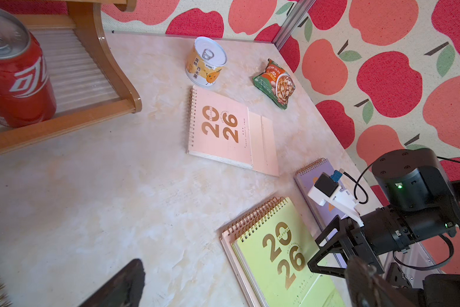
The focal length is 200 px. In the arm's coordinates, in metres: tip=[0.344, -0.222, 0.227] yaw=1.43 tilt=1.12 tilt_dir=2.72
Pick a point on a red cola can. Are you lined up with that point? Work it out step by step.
Red cola can: pixel (7, 98)
Going straight down, the gripper lands at: (158, 282)
Gap right in the picture ≈ -0.186 m
Gap up in the picture ≈ 0.139 m
Picture right, in the arm's axes = (cos(yaw), sin(yaw)) = (cos(1.43), sin(1.43)) = (0.140, 0.990)
Picture up, in the arm's axes = (-sin(yaw), cos(yaw)) = (-0.990, 0.140)
Move = gap right × picture right + gap up × picture up = -0.186 × (0.140, 0.990) + 0.139 × (-0.990, 0.140) = (-0.164, -0.165) m
Target = tip + move = (0.344, -0.222) + (-0.164, -0.165) = (0.180, -0.387) m
Distance to move = √((-0.164)² + (-0.165)²) = 0.233 m
Lined up (within 0.02 m)? 0.233 ≥ 0.02, so no
